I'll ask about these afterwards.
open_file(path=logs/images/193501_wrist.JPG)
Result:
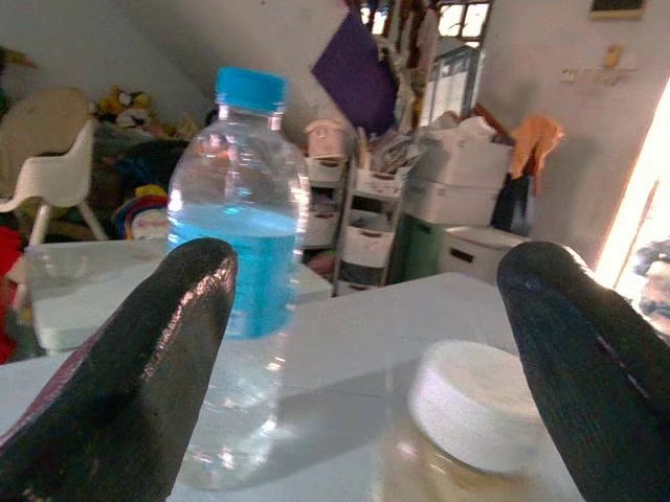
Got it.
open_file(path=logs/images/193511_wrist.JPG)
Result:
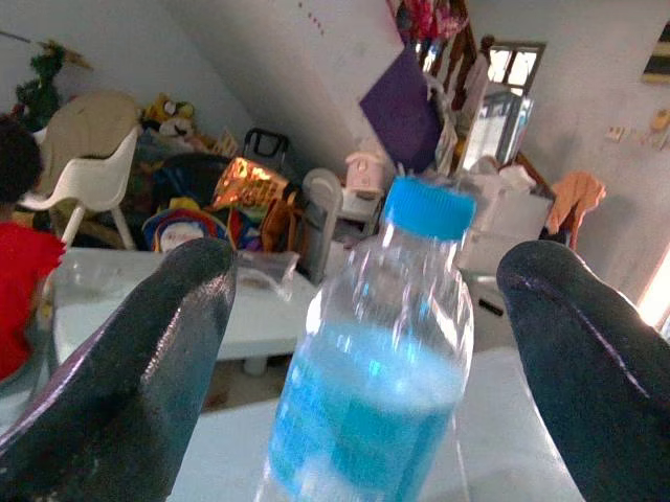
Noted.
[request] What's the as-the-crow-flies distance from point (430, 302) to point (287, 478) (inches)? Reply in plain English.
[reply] Measured in 3D, the distance from point (430, 302) to point (287, 478) is 3 inches.
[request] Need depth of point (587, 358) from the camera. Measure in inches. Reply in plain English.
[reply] Point (587, 358) is at a depth of 3 inches.
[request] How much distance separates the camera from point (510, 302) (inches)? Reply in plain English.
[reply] The camera sees point (510, 302) at a depth of 4 inches.
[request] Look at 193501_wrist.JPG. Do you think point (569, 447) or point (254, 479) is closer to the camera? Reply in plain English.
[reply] Out of point (569, 447) and point (254, 479), closest to the camera is point (569, 447).
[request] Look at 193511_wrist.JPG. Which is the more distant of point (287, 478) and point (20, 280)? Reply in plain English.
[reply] Between point (287, 478) and point (20, 280), the more distant from the lens is point (20, 280).
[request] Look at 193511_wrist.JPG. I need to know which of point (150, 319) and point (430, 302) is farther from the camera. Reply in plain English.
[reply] Ranking point (150, 319) and point (430, 302) by depth, the farther comes out as point (430, 302).
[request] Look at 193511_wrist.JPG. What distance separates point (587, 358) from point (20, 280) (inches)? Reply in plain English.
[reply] distance from point (587, 358) to point (20, 280) is roughly 38 inches
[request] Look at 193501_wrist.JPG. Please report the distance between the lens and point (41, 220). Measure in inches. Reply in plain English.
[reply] The camera is separated from point (41, 220) by 50 inches.
